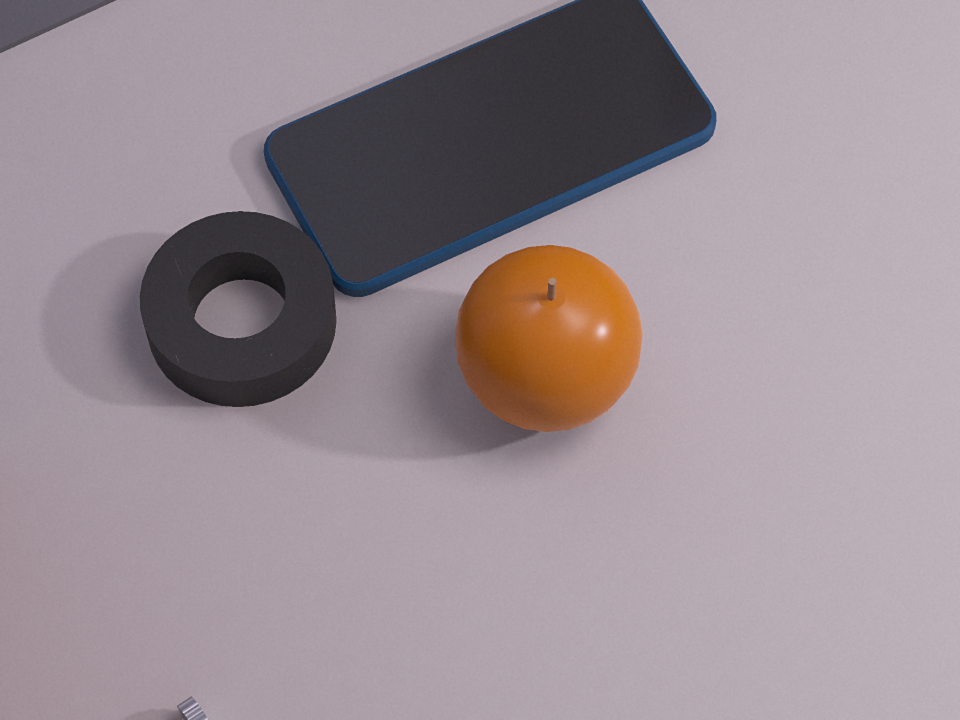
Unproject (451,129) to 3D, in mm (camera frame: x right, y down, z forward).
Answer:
(-10, -79, 767)

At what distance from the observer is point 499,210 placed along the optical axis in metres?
0.752

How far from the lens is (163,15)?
798mm

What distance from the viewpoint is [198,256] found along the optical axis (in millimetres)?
732

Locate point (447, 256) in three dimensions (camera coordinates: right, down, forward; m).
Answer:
(-0.011, -0.035, 0.749)

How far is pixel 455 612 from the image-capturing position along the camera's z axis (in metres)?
0.696

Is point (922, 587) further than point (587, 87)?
No

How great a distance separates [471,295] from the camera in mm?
699

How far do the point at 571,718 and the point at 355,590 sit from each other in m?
0.079

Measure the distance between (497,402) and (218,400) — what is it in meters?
0.096

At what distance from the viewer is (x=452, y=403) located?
729 mm

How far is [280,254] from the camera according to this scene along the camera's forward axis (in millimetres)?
732

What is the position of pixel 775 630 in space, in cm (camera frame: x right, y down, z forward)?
(9.2, 8.4, 69.4)

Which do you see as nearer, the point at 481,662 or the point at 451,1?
the point at 481,662

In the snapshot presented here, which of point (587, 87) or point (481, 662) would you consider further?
point (587, 87)

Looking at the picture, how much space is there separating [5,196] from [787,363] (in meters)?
0.272

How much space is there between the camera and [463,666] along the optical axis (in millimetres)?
689

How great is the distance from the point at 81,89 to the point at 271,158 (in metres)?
0.077

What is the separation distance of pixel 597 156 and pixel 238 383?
5.87 inches

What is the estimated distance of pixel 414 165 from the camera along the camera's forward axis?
0.760 meters

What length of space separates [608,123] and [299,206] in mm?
111
